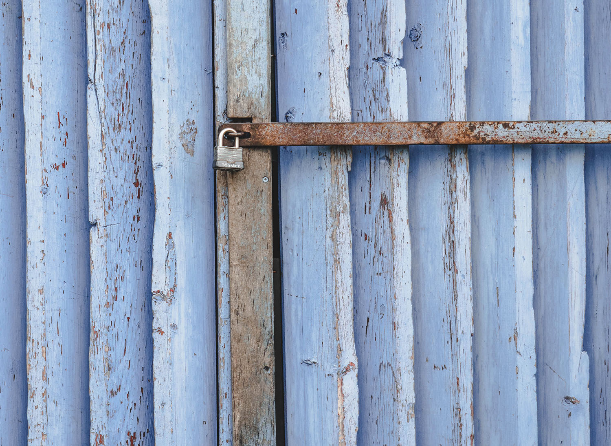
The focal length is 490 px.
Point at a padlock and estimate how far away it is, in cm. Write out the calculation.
Location: (228, 154)
Edges: (225, 128), (229, 169)
Apparent size = sqrt((229 - 225)^2 + (169 - 128)^2) = 41 px
True size ≈ 6.2 cm
Distance from the camera = focal length * true size / apparent size = 490 * 6.2 / 41 = 74.1 cm
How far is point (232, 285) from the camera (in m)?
0.775
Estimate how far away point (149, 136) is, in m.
0.812
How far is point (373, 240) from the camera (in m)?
0.826
